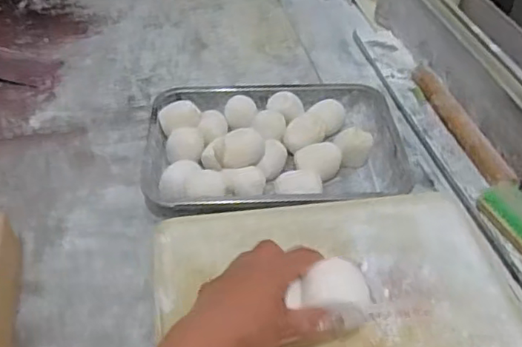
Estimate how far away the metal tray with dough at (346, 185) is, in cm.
83.3
